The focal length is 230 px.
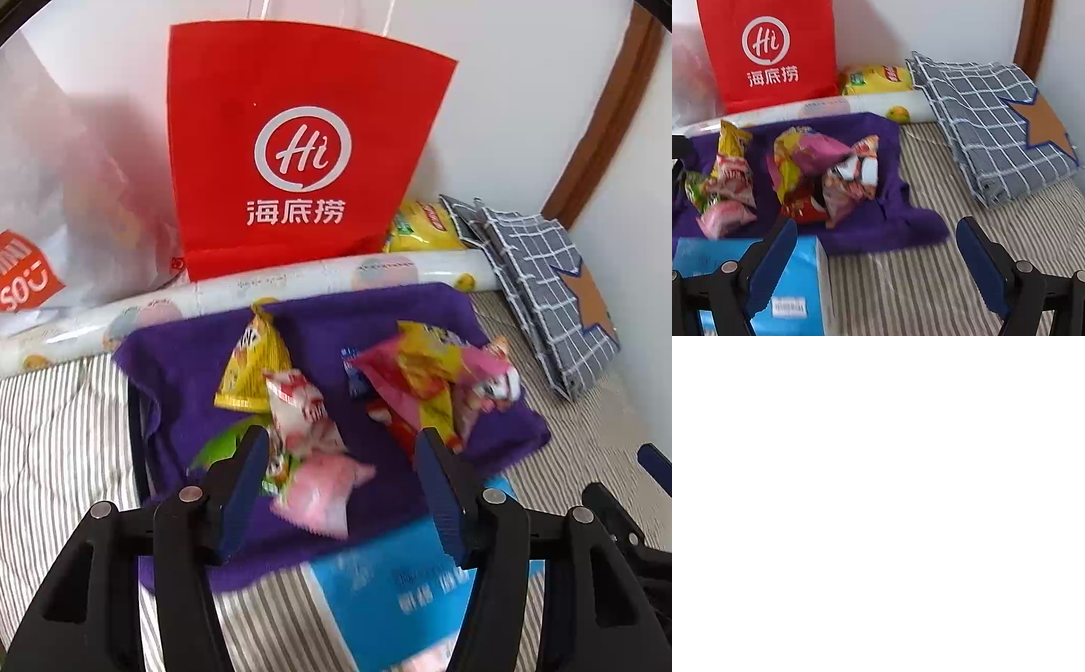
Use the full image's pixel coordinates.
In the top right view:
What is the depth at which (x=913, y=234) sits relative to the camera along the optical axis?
0.228 metres

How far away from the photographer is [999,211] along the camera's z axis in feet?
0.872

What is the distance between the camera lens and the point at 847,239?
0.205m

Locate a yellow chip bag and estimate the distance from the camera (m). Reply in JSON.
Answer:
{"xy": [877, 79], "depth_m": 0.417}

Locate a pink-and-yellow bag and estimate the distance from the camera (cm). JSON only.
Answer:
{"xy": [808, 155], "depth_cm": 22.1}

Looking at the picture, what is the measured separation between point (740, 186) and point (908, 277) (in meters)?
0.221

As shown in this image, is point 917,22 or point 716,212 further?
point 917,22

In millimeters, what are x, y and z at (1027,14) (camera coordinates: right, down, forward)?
(361, -363, 381)

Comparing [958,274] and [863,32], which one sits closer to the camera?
[958,274]

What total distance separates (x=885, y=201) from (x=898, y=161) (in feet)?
0.257

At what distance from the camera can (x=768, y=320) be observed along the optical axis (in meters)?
0.127

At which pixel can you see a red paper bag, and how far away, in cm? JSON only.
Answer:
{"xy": [771, 33], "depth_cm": 29.1}

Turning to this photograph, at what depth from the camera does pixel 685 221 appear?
23.1 cm

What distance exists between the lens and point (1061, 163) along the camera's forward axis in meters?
0.293

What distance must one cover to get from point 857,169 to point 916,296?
13.8cm

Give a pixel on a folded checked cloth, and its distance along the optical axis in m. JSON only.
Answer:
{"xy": [986, 121], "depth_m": 0.343}

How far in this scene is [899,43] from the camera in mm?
446

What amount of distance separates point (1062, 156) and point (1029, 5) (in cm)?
37.2

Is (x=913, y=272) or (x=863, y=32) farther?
(x=863, y=32)

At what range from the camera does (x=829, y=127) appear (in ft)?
1.139

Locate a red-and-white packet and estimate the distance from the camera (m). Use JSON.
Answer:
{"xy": [733, 177], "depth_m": 0.246}

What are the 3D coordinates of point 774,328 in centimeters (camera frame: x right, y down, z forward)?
(-7.3, 11.5, 12.4)

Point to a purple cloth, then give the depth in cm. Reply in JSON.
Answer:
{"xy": [910, 227], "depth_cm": 22.3}
